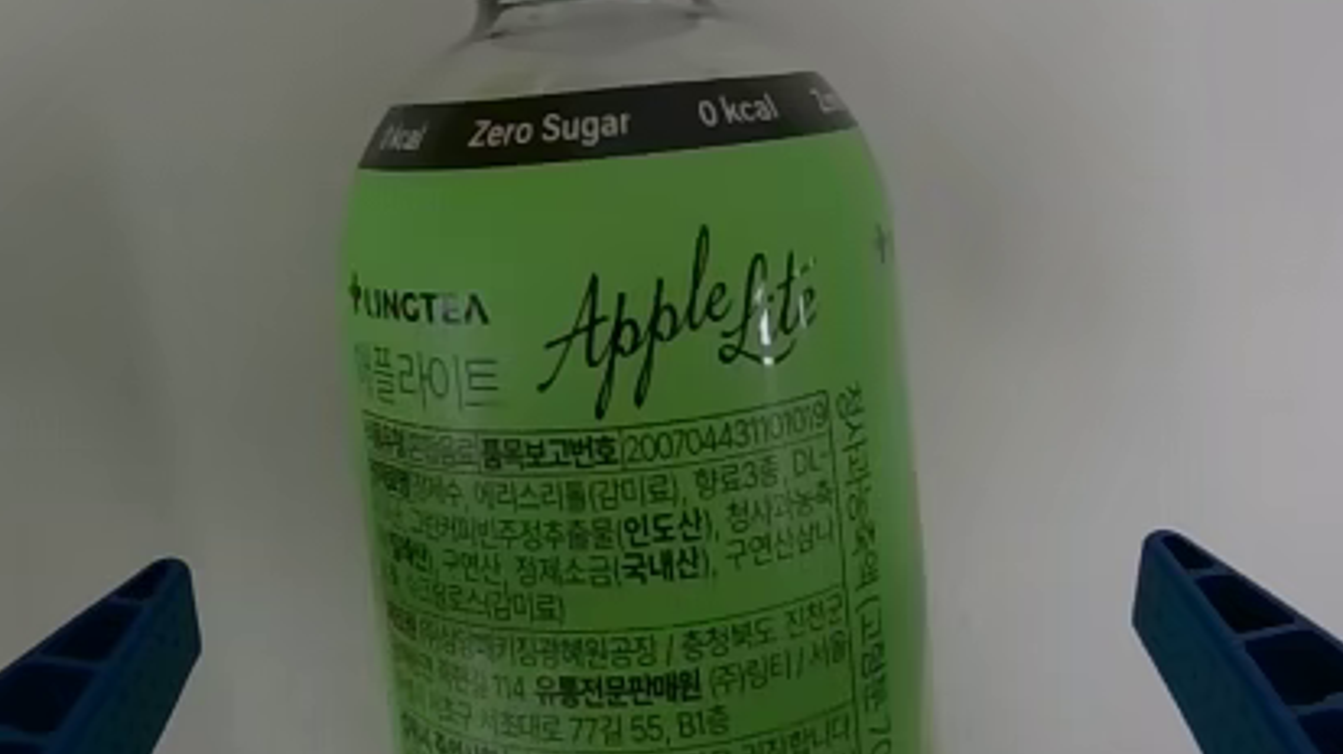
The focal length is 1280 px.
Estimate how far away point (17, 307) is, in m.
0.17
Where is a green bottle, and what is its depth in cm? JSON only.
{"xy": [658, 570], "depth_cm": 11.8}
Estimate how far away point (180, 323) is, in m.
0.17
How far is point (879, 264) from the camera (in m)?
0.13
